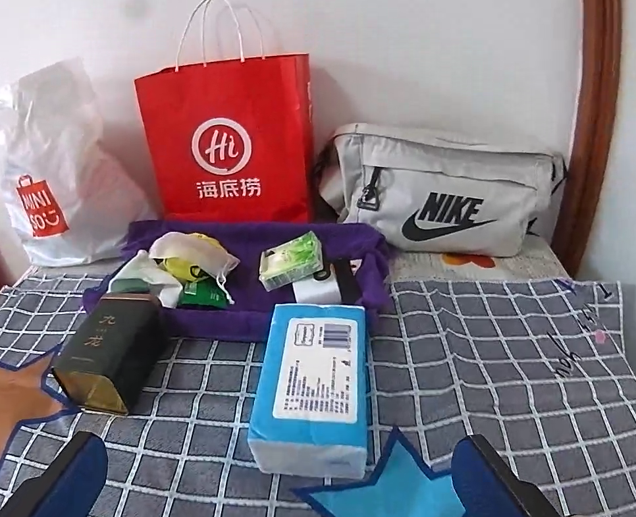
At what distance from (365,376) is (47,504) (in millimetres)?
281

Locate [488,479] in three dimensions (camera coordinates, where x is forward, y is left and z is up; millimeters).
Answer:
(85, -45, -54)

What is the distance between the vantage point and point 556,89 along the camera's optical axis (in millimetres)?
582

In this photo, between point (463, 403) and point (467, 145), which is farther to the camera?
point (467, 145)

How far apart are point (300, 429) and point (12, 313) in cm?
48.7

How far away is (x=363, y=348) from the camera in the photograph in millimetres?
348

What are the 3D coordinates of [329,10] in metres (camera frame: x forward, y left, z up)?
(0.545, -0.026, 0.386)

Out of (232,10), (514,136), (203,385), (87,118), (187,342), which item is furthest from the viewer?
(514,136)

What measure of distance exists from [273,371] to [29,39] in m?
0.734

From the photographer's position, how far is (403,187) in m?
0.547

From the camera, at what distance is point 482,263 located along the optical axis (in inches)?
22.22

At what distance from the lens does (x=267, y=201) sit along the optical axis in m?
0.583

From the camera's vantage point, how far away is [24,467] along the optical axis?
0.896ft

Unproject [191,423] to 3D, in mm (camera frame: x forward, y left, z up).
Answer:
(339, 116, -150)

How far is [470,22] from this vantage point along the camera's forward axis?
542 mm

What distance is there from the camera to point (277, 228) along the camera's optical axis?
0.587 metres

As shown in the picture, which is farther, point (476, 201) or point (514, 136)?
point (514, 136)

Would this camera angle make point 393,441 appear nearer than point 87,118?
Yes

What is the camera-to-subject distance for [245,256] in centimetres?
57.0

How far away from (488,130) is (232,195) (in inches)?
17.33

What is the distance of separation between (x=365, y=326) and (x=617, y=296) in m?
0.424

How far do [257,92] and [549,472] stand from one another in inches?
21.19

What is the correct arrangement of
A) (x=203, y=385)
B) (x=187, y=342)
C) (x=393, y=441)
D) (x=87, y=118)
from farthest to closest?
(x=87, y=118) → (x=187, y=342) → (x=203, y=385) → (x=393, y=441)
